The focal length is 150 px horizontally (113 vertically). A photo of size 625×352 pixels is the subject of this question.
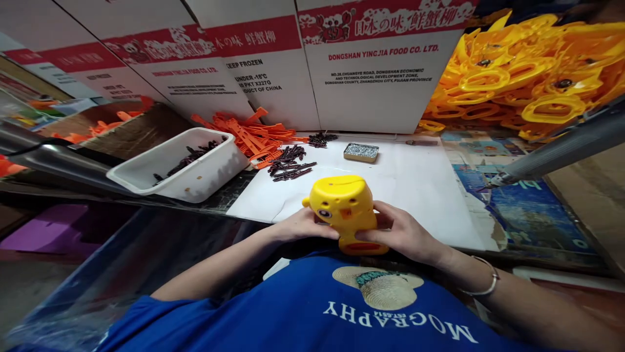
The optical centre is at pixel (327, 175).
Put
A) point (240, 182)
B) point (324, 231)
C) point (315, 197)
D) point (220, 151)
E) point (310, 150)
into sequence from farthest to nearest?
point (310, 150) > point (240, 182) > point (220, 151) > point (324, 231) > point (315, 197)

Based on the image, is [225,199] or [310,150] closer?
[225,199]

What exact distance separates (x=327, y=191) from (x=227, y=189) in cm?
35.6

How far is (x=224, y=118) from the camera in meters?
0.476

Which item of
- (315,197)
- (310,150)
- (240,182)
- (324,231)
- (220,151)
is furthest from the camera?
(310,150)

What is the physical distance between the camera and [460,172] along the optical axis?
381 mm

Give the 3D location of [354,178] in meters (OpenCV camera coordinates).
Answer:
(0.037, 0.005, 0.207)

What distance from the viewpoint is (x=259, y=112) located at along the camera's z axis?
1.461 feet

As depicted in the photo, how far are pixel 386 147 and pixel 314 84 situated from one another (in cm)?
30.3

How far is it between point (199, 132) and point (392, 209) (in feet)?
1.821

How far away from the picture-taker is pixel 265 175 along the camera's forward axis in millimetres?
434

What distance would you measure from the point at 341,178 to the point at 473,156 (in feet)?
1.411

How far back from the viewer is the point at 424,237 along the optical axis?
0.656 feet

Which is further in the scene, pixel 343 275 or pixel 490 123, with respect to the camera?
pixel 490 123

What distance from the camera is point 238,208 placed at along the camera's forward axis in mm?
376

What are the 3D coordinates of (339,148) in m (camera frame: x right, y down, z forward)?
(0.041, -0.111, 0.476)

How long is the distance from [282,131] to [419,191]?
459 millimetres

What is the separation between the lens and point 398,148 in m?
0.452

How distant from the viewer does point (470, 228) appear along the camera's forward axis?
11.66 inches

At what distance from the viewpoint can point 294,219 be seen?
25.1 centimetres

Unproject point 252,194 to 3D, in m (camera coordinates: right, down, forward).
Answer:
(-0.192, 0.064, 0.397)

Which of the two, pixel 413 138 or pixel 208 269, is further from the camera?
pixel 413 138

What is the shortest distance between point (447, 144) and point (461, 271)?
0.425 meters
